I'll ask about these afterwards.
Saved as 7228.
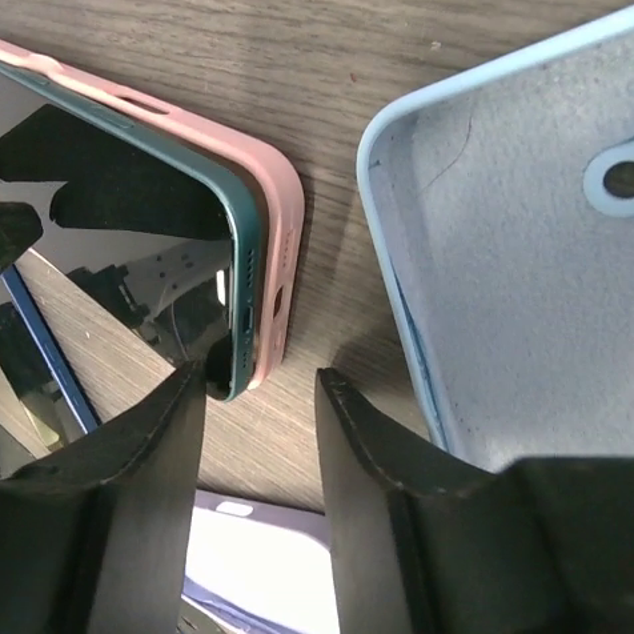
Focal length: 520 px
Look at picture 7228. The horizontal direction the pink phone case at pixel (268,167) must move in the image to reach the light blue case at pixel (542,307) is right.
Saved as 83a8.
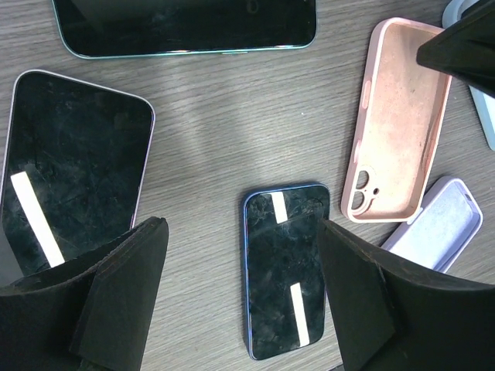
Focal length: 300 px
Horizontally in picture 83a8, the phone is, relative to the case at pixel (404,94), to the left.
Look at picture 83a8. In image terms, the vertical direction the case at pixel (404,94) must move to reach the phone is down.
